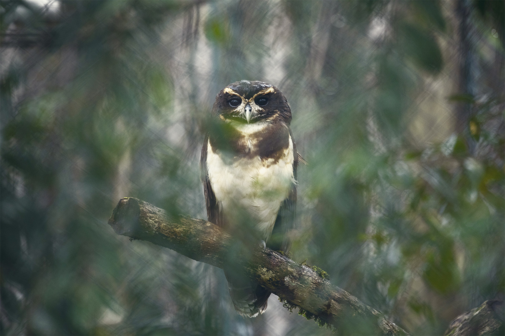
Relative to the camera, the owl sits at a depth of 120 cm.
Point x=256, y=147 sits 121 cm from the camera.
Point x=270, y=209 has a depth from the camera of 128 cm.
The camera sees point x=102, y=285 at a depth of 85 cm.
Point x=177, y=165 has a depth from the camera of 75 cm.
